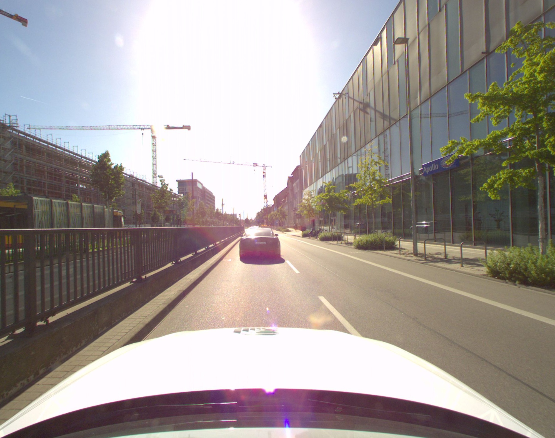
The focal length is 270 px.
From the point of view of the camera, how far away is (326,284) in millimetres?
7076

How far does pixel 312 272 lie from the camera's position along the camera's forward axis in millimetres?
8829

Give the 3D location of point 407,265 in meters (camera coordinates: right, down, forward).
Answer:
(4.74, 1.71, 10.44)

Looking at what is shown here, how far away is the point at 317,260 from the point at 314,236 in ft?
73.4

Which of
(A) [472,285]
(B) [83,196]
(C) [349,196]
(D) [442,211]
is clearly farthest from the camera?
(B) [83,196]

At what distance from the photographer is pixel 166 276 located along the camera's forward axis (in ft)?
19.1

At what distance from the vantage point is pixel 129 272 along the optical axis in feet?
14.5

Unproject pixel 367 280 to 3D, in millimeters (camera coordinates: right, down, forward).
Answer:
(2464, 1695, 7739)

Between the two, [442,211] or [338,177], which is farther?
[338,177]

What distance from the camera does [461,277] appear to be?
8.16 metres

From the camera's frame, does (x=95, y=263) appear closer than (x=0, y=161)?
Yes

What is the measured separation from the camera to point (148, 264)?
530 cm

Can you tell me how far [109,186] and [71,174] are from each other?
6339cm

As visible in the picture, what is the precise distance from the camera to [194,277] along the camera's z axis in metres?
7.16

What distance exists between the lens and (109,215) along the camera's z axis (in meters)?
16.3

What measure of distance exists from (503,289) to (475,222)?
9.39 metres

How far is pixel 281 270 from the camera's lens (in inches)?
365

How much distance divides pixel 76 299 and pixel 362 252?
1430 centimetres

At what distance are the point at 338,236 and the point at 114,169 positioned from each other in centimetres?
2004

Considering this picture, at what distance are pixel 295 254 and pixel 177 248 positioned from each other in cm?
775

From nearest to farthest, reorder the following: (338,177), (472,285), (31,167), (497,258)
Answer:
(472,285) < (497,258) < (338,177) < (31,167)

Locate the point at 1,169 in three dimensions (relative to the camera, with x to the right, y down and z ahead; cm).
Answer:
(-4642, -824, 4100)

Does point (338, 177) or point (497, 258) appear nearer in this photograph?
point (497, 258)
